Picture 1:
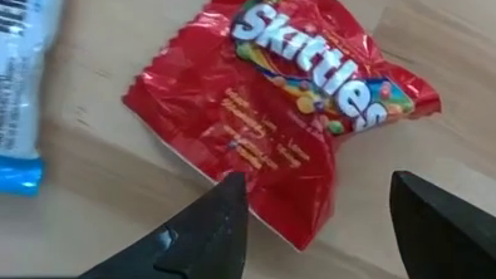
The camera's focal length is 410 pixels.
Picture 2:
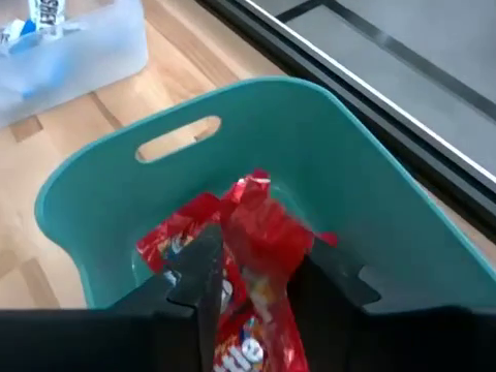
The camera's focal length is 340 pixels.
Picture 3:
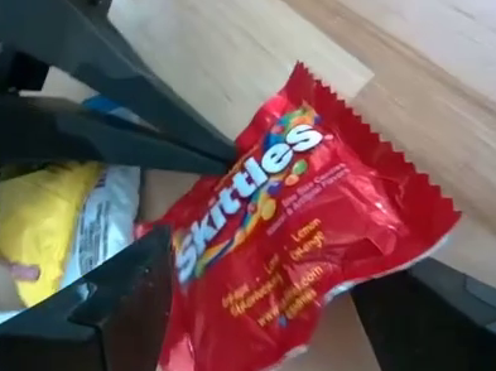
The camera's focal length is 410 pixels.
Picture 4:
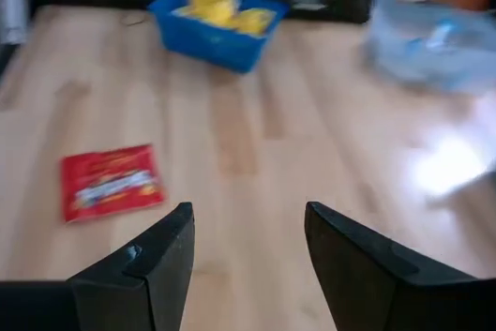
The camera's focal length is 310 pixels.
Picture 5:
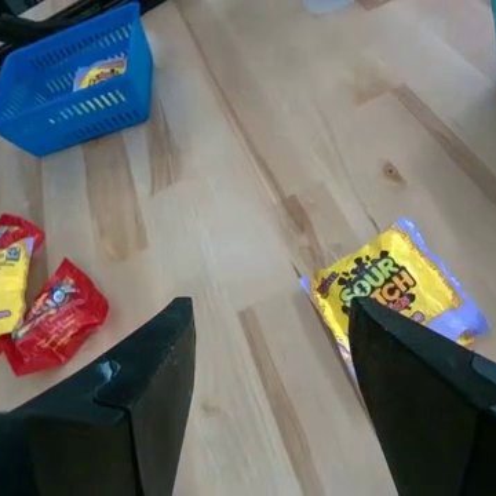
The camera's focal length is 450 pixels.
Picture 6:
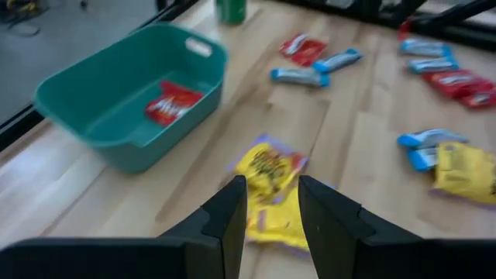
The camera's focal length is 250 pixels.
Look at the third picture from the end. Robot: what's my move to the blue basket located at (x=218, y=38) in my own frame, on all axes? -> The end effector reaches the blue basket located at (x=218, y=38) with its fingertips after moving 25 mm left, 72 mm up and 310 mm forward.
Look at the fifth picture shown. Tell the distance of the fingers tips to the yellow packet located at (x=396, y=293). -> Measured from the fingertips, the yellow packet located at (x=396, y=293) is 139 mm away.
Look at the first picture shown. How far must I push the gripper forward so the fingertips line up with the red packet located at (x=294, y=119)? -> Along the gripper's pointing direction, the red packet located at (x=294, y=119) lies ahead of the fingertips by 17 mm.
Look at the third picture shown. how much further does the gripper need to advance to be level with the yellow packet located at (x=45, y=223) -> The forward distance from the fingertips along the approach axis to the yellow packet located at (x=45, y=223) is 26 mm.
